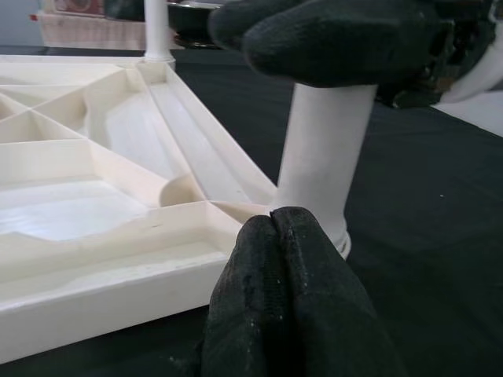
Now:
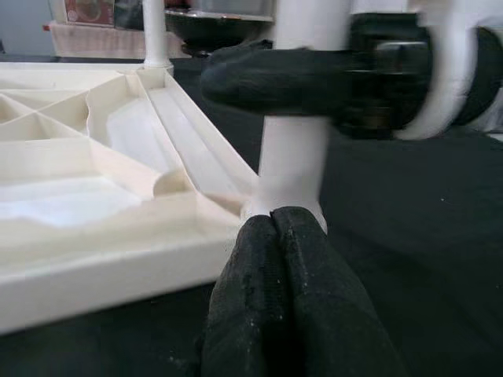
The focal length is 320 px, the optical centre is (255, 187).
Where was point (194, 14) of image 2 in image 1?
[187, 4]
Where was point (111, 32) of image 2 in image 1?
[102, 22]
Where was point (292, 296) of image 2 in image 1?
on the gripper
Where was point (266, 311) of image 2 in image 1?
on the gripper
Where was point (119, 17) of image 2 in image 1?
[110, 7]
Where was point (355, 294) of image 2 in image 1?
on the gripper
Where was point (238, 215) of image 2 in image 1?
hidden
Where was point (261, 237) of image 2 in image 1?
on the gripper
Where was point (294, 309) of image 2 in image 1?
on the gripper
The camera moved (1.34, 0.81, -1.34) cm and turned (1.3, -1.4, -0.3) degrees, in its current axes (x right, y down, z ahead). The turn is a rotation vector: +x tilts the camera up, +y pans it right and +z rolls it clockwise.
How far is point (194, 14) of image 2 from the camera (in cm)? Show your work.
In image 1: (187, 4)
Lens distortion: small
Corrected for the turn = (187, 4) rotated by (-1.3, 1.4, 0.3) degrees = (197, 14)
Shift in x = 197 − 194 = 3 px, too small to triangulate
Estimated depth ≈ 91.9 cm
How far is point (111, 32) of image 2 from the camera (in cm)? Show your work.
In image 1: (102, 22)
Lens distortion: small
Corrected for the turn = (102, 22) rotated by (-1.3, 1.4, 0.3) degrees = (114, 32)
Shift in x = 114 − 111 = 3 px, too small to triangulate
Estimated depth ≈ 108.8 cm
